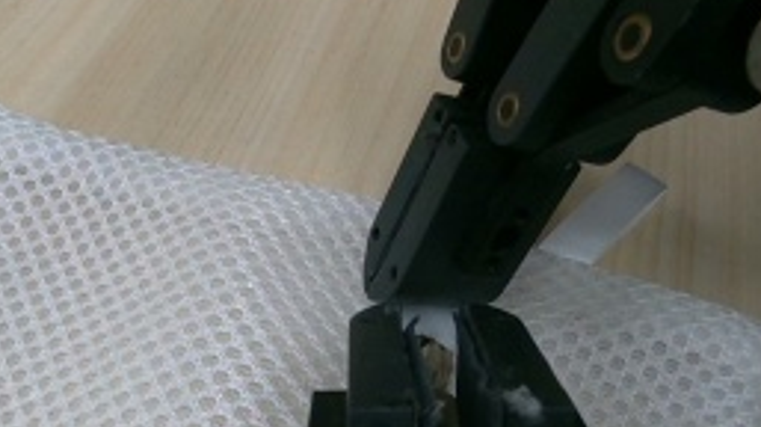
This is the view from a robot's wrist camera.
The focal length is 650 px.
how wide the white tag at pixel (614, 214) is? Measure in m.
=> 0.011
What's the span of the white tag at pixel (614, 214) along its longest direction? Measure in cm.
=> 2.5
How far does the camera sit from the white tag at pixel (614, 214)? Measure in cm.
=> 13.2
